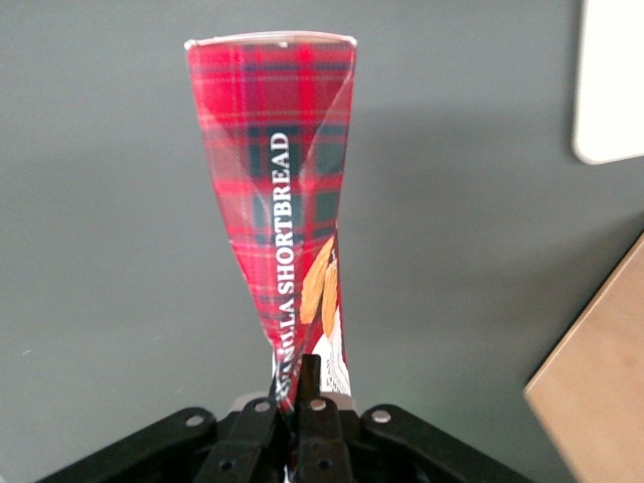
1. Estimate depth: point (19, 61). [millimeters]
Roughly 430 millimeters from the viewpoint.
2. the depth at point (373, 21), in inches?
It's roughly 16.5 inches from the lens.
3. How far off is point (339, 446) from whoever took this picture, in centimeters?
Close to 9.0 centimeters.
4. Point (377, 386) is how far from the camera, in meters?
Close to 0.654 meters.
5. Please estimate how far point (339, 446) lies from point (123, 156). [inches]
It's about 19.2 inches.
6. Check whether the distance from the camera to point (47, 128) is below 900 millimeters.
Yes
